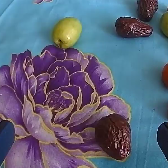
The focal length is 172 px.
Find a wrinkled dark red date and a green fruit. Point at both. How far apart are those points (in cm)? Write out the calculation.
Wrinkled dark red date: at (114, 138), depth ≈ 14.5 cm
Green fruit: at (66, 32), depth ≈ 22.4 cm
Gap across the image ≈ 12.2 cm
Depth gap = 22.4 − 14.5 = 7.9 cm
Distance = √(gap across the image² + depth gap²) = √(12.2² + 7.9²) = 14.5 cm
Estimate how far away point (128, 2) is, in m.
0.292
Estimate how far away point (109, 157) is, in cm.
15.6
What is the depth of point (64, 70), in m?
0.216
